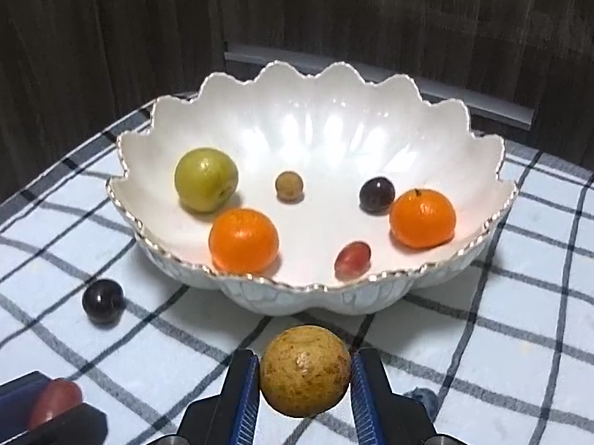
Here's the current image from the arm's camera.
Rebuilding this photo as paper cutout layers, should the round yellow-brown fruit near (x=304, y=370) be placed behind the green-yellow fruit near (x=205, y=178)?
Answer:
no
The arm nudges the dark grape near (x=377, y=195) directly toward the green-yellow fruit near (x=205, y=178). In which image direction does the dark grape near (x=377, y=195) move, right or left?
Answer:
left
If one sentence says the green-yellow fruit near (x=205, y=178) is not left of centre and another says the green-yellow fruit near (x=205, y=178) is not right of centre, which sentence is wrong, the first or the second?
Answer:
the first
